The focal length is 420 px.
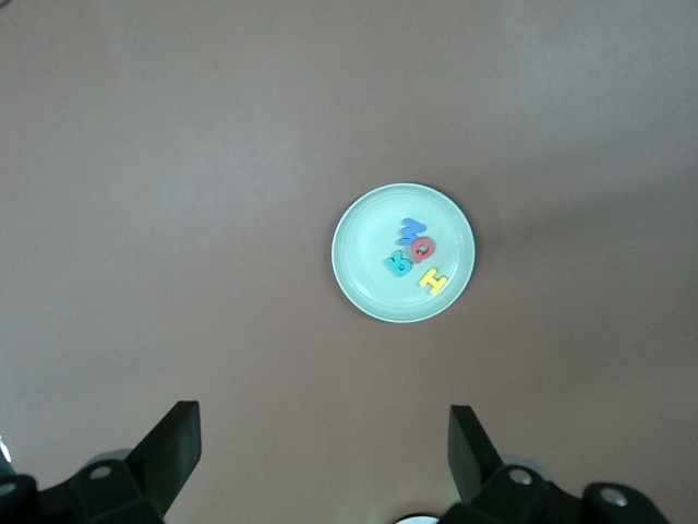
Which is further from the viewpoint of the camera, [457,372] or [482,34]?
[457,372]

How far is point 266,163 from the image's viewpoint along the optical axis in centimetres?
60.1

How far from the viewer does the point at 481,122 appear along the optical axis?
0.576 metres

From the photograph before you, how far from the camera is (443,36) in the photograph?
0.555 m

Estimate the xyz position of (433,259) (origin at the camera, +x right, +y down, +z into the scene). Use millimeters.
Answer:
(117, -11, 613)

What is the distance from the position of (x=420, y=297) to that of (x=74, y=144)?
1.803ft

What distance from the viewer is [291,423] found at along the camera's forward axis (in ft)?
2.259

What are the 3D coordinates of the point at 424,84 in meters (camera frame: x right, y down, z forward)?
(0.098, -0.246, 0.569)

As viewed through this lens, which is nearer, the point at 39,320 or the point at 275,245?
the point at 275,245

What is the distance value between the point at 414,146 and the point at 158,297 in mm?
447

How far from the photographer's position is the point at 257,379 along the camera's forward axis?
675 mm

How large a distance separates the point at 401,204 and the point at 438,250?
0.085 metres

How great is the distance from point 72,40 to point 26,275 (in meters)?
0.356

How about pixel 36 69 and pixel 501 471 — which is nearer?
pixel 501 471

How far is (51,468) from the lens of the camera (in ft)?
2.392

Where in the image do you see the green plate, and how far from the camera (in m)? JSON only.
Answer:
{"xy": [364, 273], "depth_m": 0.623}

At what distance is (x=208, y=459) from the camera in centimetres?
71.1

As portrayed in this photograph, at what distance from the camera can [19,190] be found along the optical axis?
62.5 cm
